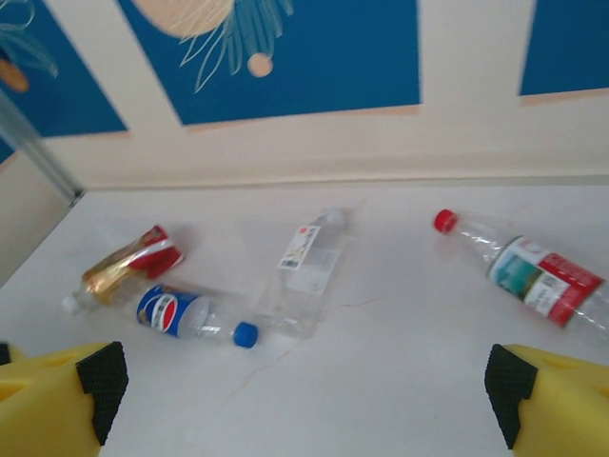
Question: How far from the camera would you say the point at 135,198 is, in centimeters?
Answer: ~79 cm

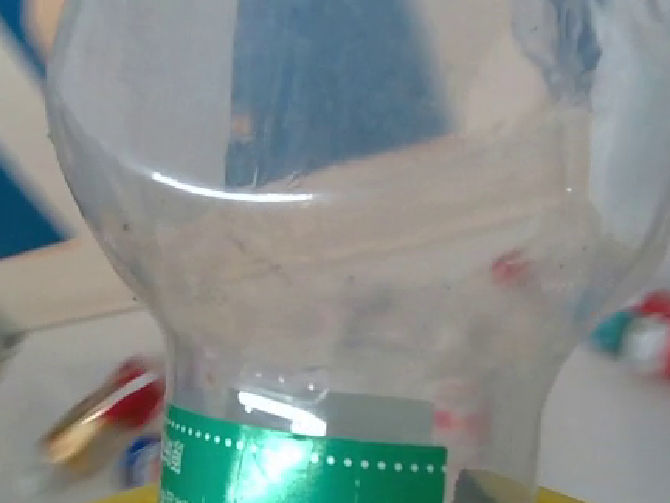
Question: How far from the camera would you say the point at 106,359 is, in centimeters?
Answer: ~83 cm

